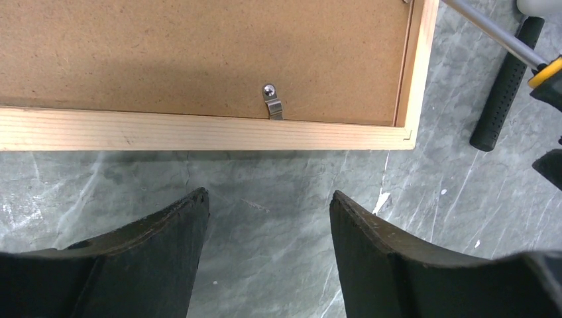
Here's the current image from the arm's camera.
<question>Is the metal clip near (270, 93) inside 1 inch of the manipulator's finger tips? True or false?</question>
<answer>false</answer>
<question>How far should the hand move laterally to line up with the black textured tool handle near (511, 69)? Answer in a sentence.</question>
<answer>Centering the tool tip on the black textured tool handle near (511, 69) calls for a sideways translation of 8.4 inches right.</answer>
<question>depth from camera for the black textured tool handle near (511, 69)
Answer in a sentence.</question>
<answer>Looking through the camera, the black textured tool handle near (511, 69) is about 10.0 inches away.</answer>
